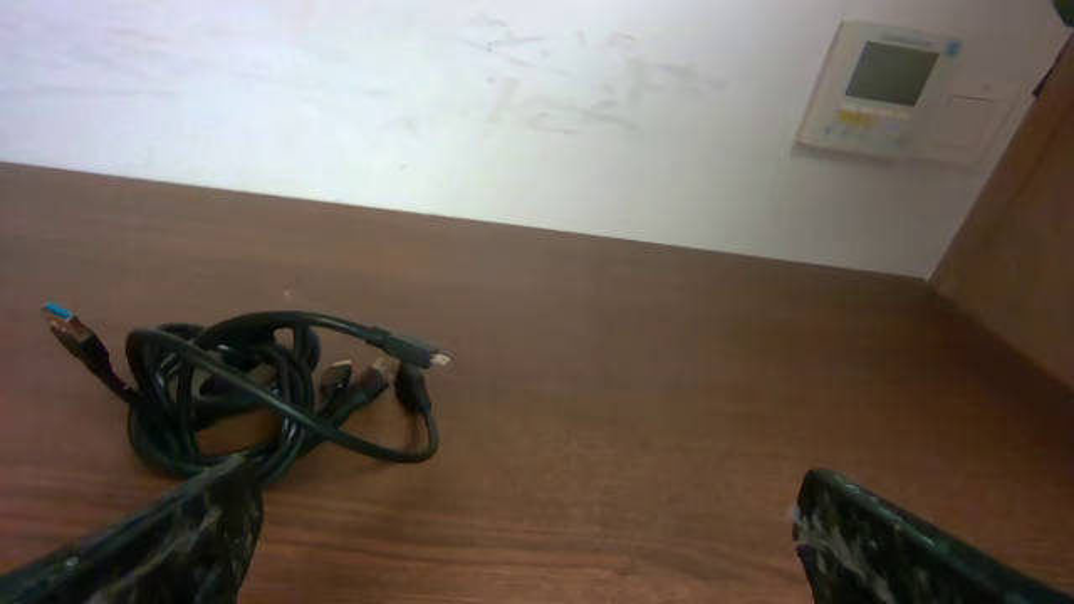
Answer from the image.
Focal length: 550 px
- 23 centimetres: is the small white control panel wider than that?
- No
